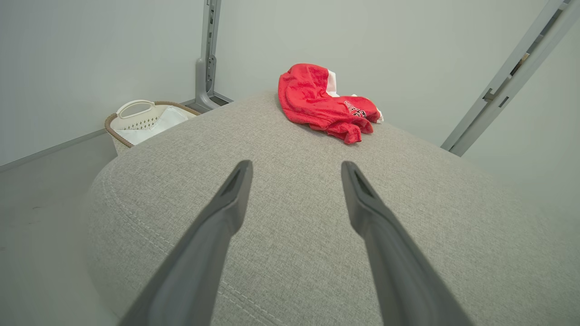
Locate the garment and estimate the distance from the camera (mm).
(x=324, y=107), 361 mm
